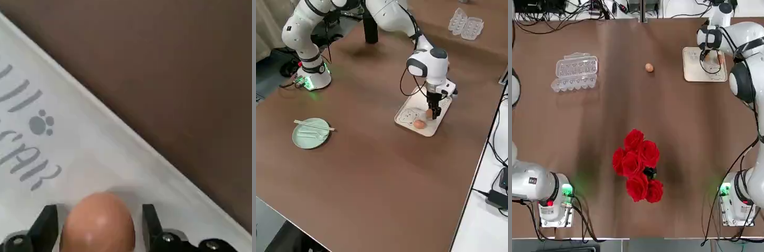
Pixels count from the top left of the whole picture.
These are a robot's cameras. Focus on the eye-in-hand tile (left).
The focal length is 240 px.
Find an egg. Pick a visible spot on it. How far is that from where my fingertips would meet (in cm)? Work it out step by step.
Where the fingertips would meet: at (101, 213), depth ≈ 15.6 cm
Egg: at (98, 229), depth ≈ 12.5 cm
Forward = object depth - fingertip depth = 12.5 - 15.6 = -3.1 cm
Right of the fingertips ≈ 0.0 cm
Down from the fingertips ≈ -0.2 cm
Distance = √(forward² + right² + down²) = √((-3.1)² + 0.0² + (-0.2)²) = 3.1 cm
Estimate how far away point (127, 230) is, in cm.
13.1
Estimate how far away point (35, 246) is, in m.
0.110
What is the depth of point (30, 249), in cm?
9.8
